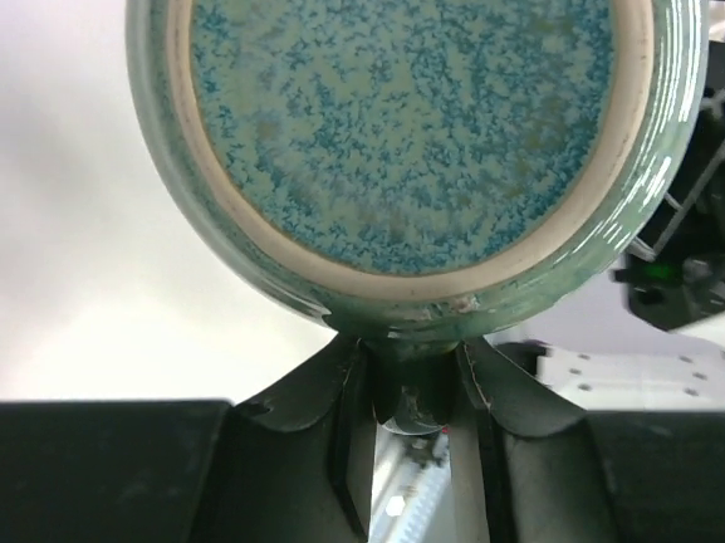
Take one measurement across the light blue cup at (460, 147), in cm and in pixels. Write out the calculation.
True size ~ 10.2 cm
Opposite edges: (148, 147), (685, 147)
Size in the image = 685 - 148 = 537 px
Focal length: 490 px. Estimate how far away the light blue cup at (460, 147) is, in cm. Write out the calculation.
Depth = focal length * true size / size in the image = 490 * 10.2 / 537 = 9.3 cm
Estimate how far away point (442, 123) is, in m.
0.087
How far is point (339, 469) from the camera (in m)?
0.077
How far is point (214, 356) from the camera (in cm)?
38.8
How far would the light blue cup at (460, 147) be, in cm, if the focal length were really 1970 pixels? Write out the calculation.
Depth = focal length * true size / size in the image = 1970 * 10.2 / 537 = 37.4 cm
